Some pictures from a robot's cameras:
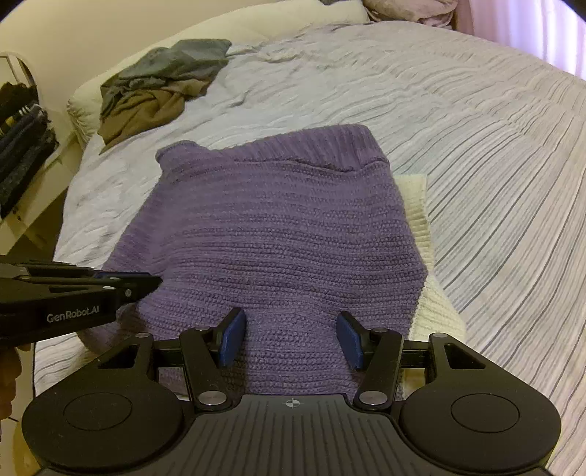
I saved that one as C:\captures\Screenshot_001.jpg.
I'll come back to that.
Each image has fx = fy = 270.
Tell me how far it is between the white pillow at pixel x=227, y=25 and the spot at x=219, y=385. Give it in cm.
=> 120.7 centimeters
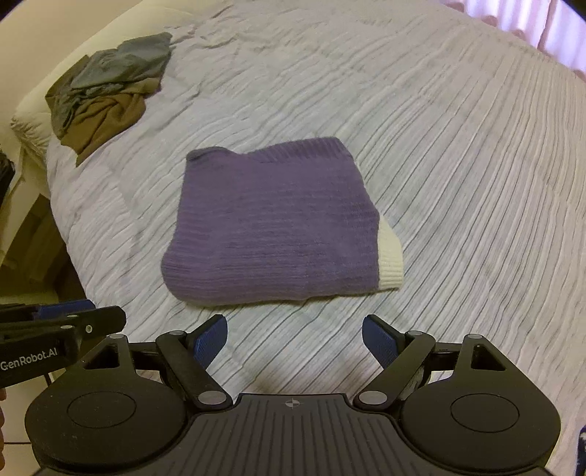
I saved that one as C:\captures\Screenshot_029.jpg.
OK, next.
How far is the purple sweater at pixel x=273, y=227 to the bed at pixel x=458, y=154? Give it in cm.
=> 30.1 centimeters
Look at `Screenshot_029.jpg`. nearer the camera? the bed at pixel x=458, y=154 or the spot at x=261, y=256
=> the spot at x=261, y=256
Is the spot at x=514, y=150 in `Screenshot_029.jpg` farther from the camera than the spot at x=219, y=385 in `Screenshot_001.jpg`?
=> yes
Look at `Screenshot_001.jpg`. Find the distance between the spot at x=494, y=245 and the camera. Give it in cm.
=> 14.9 centimeters
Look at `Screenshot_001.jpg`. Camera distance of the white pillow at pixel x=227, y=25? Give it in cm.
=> 77.9 centimeters
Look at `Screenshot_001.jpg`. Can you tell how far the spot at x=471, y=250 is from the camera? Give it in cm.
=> 15.2 centimeters
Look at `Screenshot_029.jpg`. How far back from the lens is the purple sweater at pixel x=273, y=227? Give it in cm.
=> 29.5 centimeters
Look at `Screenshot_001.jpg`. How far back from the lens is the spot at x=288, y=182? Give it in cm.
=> 17.0 centimeters
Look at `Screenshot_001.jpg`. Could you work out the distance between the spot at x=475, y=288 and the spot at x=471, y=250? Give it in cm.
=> 2.8 centimeters
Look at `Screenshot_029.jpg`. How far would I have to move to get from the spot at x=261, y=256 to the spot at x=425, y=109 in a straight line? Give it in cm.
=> 37.2 centimeters
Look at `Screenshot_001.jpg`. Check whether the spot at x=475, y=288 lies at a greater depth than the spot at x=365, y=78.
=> no
